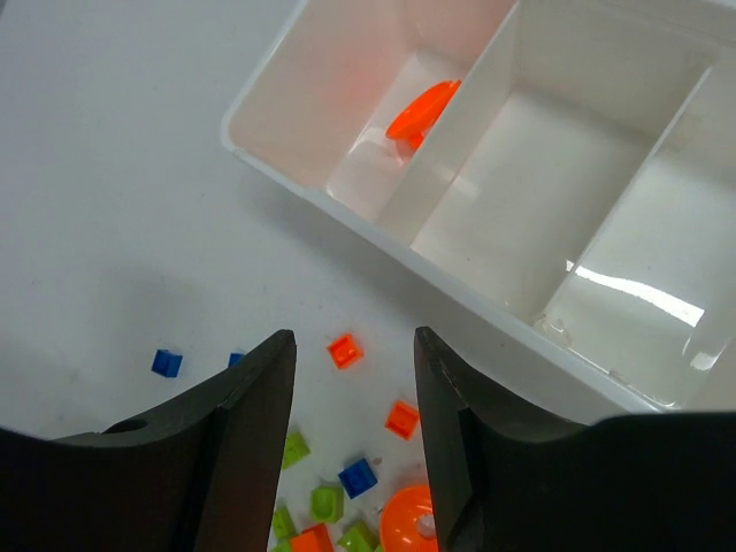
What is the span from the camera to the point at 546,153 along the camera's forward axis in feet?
0.836

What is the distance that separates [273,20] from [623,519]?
391 millimetres

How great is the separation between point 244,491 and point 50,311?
36.7 cm

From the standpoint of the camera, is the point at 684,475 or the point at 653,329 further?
the point at 653,329

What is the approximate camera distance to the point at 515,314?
248 millimetres

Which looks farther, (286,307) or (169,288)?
(169,288)

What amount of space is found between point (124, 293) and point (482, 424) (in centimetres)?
34.4

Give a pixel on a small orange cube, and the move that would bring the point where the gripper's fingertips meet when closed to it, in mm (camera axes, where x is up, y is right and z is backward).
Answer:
(342, 350), offset (-23, -12, -124)

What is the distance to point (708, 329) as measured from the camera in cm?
21.6

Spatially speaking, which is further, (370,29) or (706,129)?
(370,29)

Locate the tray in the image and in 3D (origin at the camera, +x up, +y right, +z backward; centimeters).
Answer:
(346, 220), at (2.4, -1.0, -18.9)

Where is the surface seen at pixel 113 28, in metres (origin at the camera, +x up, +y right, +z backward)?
(0.227, -0.232, -0.406)

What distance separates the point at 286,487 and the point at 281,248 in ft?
0.495

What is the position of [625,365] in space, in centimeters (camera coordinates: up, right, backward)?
(-4.3, 12.8, -22.6)

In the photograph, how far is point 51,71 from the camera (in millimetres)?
424

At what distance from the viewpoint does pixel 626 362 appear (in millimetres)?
226

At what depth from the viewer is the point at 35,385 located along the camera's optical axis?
36.0 cm

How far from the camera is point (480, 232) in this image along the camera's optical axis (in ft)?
0.853

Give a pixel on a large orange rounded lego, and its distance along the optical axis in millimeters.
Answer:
[415,518], 236 millimeters

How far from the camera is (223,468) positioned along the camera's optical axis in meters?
0.078
